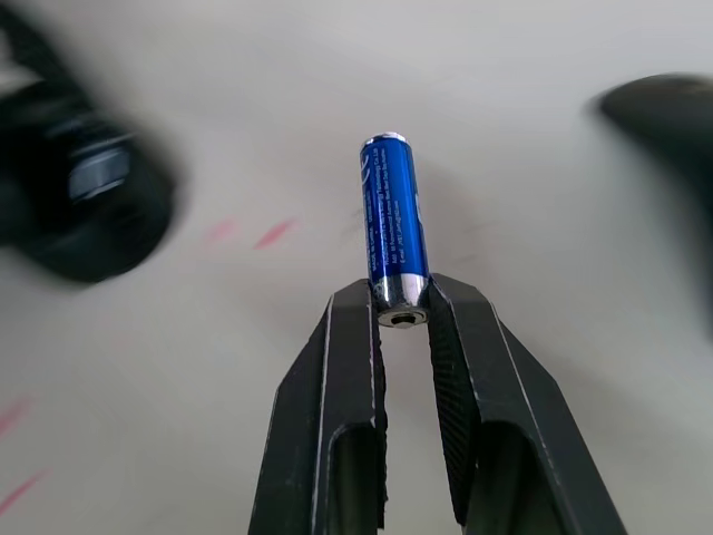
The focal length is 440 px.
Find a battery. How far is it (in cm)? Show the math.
Location: (392, 212)
Opposite edges: (366, 232), (421, 227)
Size in the image = √((421 − 366)² + (232 − 227)²) = 55 px
Real size ≈ 1.3 cm
Distance = focal length × real size ÷ size in the image = 440 × 1.3 ÷ 55 = 10.4 cm
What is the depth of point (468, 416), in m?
0.061
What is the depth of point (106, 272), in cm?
14.1
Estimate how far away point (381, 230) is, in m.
0.102
